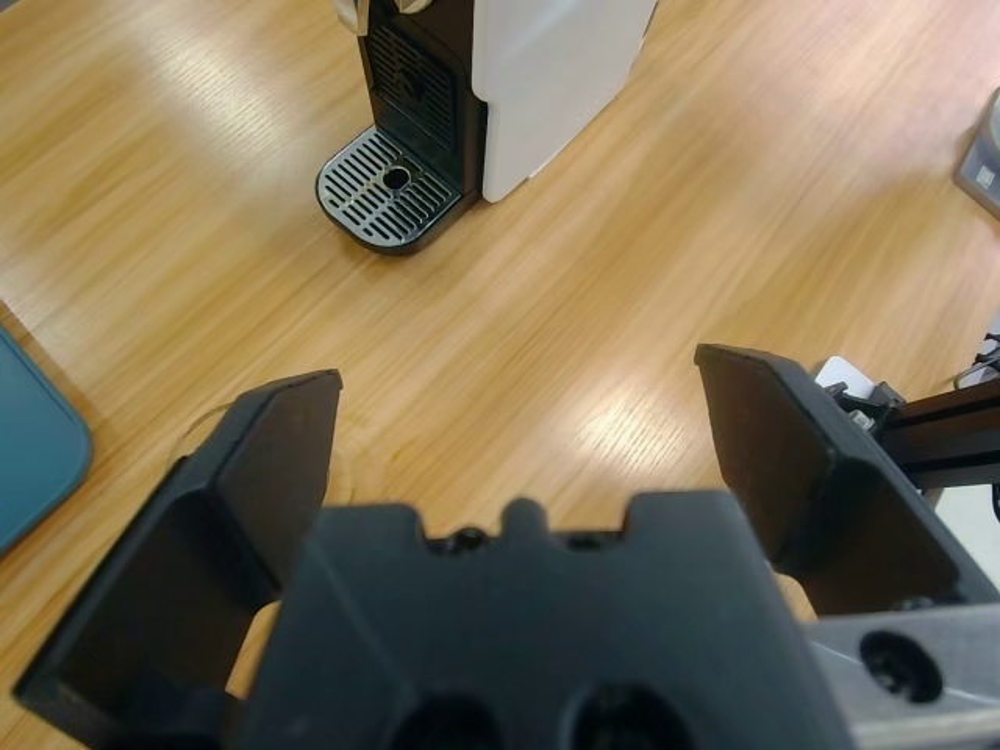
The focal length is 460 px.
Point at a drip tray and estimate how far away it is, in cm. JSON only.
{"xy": [377, 188], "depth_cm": 32.0}
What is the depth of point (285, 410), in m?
0.095
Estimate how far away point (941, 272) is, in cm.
39.8
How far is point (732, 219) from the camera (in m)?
0.382
